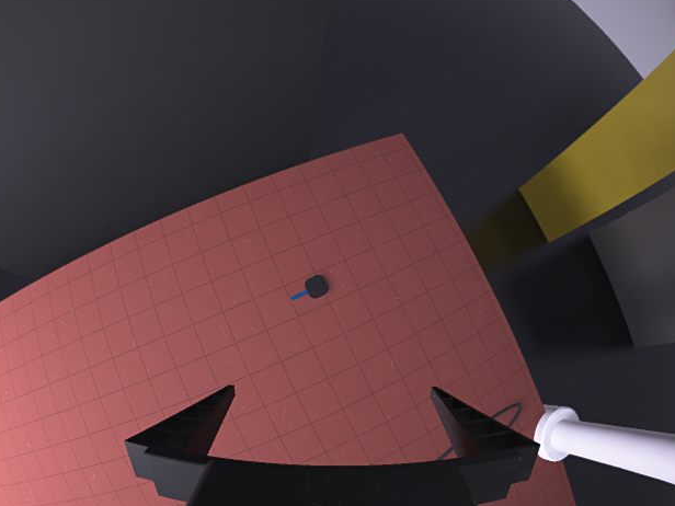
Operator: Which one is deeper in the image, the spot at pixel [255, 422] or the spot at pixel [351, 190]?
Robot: The spot at pixel [351, 190] is further away.
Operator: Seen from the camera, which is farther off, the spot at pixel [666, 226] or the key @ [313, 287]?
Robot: The spot at pixel [666, 226].
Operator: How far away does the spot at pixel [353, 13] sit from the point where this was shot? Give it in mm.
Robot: It's 1765 mm away.
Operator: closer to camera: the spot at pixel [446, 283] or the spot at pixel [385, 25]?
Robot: Should be the spot at pixel [446, 283].
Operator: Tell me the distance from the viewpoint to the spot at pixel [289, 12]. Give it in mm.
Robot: Depth: 546 mm.
